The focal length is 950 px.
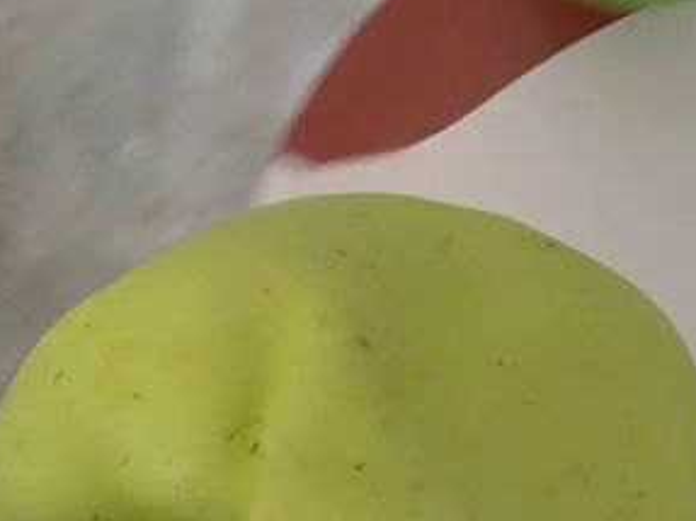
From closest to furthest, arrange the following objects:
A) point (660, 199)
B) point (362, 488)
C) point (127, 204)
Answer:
point (362, 488) < point (660, 199) < point (127, 204)

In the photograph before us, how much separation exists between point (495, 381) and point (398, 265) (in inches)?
0.55

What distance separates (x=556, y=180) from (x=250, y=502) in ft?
0.593

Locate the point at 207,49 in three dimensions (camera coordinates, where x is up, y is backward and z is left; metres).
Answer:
(0.066, -0.295, 0.044)

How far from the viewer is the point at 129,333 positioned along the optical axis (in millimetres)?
81

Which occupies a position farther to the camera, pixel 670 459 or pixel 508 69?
pixel 508 69

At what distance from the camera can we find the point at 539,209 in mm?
237

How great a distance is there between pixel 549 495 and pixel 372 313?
20 millimetres

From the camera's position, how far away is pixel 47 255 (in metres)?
0.287

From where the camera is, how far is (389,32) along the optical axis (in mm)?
266

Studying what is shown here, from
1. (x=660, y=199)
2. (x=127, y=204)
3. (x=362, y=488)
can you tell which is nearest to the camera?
(x=362, y=488)

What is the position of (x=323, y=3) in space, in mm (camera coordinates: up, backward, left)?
(79, -286, 7)

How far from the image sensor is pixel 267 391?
0.076 metres

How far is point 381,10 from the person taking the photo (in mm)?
269

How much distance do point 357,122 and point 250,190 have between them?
3.7 cm

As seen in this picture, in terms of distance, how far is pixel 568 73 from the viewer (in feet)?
0.806

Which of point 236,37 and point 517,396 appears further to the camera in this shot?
point 236,37

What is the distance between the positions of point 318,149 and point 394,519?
20.1 cm

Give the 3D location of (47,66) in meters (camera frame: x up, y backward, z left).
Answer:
(0.065, -0.314, 0.100)

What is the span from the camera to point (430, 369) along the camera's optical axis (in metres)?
0.077

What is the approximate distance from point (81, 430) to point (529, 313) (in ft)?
0.126

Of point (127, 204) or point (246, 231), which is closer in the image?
point (246, 231)

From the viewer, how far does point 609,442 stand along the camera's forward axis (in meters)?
0.075
